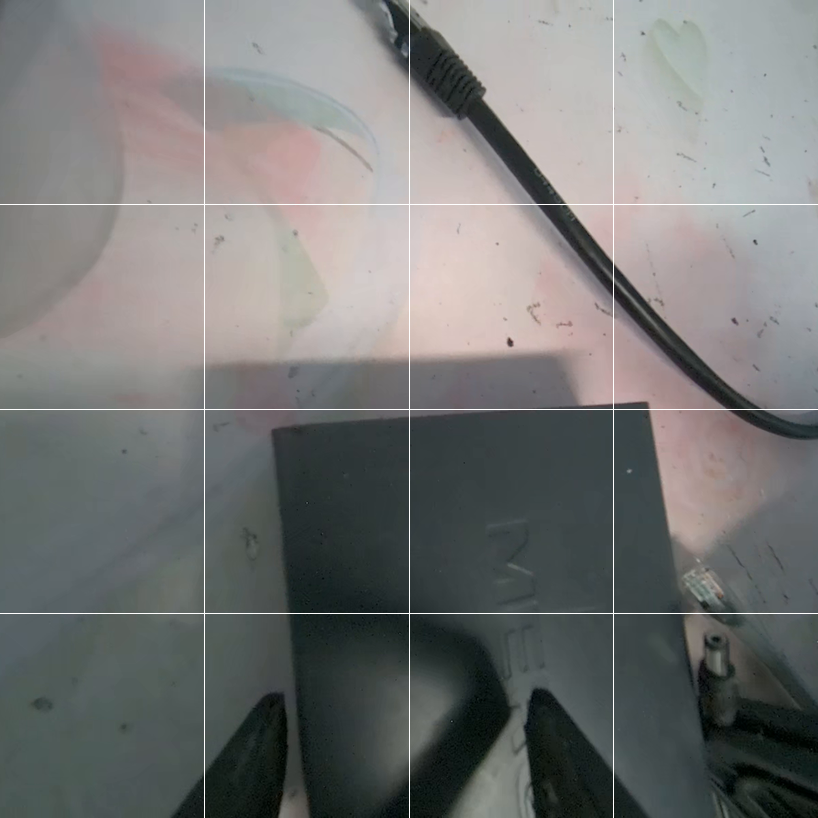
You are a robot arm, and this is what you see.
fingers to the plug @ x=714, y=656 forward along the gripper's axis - 1.0 in
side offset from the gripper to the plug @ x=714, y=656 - right by 3.4 in
